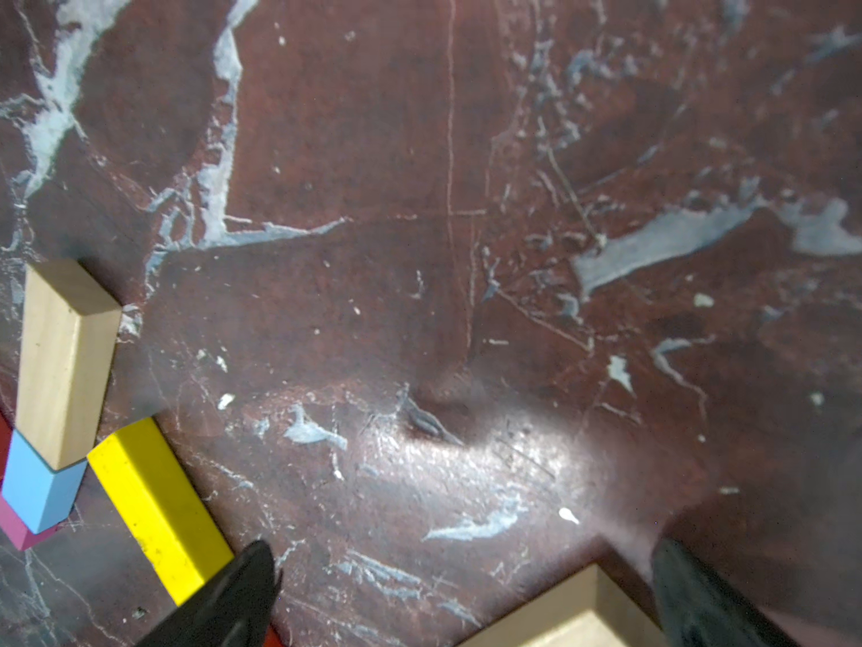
[request] The yellow bar at column 136, row 465 sideways from the fingers: how far? (Unit: metres) Number only. Positive means right.
[reply] -0.128
[request] Measured only along the gripper's pointing direction, how far away from the fingertips is the yellow bar at column 136, row 465? (Unit: metres) Number only.
[reply] 0.050
[request] Find: distance between gripper tips and the small blue block. (Unit: metres) Number only.
[reply] 0.224
